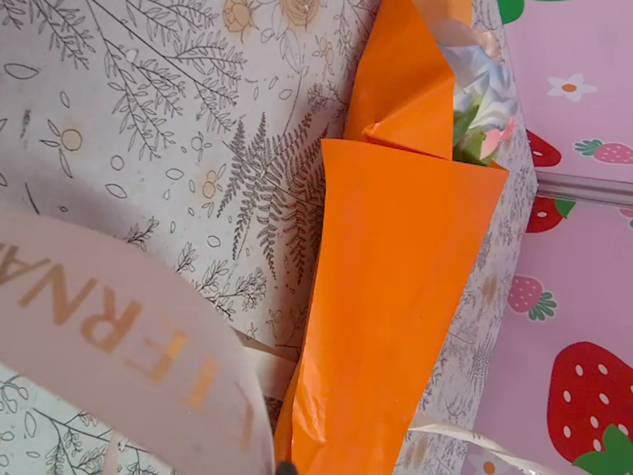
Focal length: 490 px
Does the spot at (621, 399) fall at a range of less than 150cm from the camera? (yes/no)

yes

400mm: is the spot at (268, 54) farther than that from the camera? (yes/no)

no

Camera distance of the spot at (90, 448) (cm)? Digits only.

22.0

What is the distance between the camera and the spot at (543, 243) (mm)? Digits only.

959

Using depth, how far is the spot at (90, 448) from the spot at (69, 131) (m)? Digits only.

0.133

